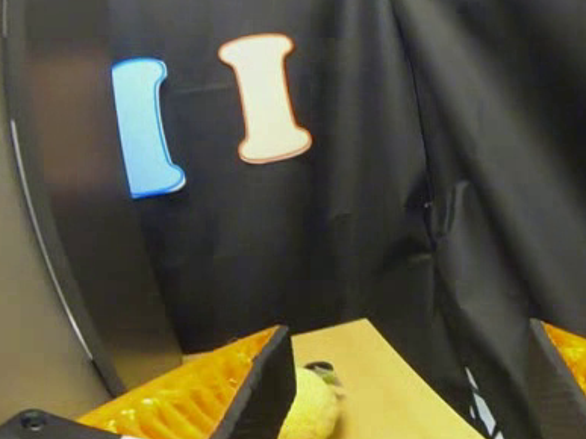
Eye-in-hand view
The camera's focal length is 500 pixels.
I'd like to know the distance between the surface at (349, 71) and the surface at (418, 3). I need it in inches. 9.6 in
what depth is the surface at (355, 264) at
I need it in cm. 115.1 cm, roughly.
